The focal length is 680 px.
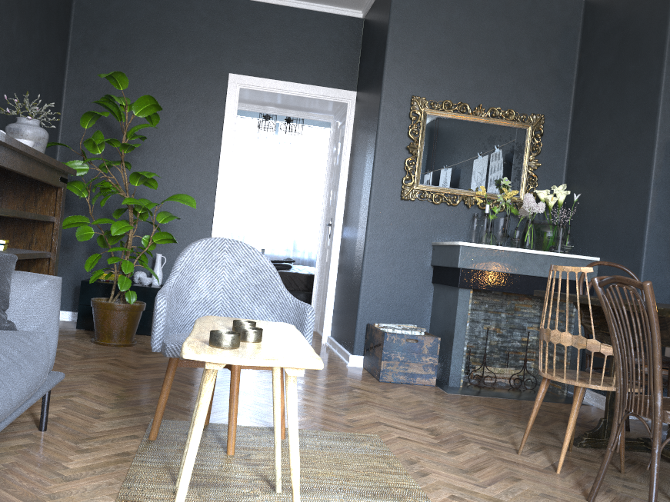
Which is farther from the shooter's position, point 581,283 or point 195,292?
point 581,283

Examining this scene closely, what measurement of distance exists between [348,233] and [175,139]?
171cm

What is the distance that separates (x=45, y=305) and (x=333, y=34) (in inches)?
172

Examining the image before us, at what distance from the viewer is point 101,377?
3639mm

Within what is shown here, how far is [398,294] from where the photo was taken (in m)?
5.07

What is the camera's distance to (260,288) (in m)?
2.93

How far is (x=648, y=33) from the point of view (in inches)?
173

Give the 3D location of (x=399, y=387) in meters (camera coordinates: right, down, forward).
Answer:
(0.41, 0.87, 4.32)

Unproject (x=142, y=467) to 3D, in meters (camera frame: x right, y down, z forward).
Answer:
(-0.65, 0.73, 2.27)

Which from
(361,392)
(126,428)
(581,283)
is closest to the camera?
(126,428)

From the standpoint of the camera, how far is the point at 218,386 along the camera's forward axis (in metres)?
3.75

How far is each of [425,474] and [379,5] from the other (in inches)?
159

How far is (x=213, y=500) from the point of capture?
2.05 meters

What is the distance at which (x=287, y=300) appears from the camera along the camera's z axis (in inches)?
113

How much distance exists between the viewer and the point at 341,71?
6.14 meters

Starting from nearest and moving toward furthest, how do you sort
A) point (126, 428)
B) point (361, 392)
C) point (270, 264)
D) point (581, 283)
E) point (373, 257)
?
point (126, 428)
point (270, 264)
point (581, 283)
point (361, 392)
point (373, 257)

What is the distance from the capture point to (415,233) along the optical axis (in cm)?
508

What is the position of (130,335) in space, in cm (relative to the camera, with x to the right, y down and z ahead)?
(-144, 59, 476)

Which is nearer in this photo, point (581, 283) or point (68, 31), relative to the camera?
point (581, 283)

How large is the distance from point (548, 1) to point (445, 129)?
50.7 inches

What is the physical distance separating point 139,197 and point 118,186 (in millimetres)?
958

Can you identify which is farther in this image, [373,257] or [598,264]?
[373,257]

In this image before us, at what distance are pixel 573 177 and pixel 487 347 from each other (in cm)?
143
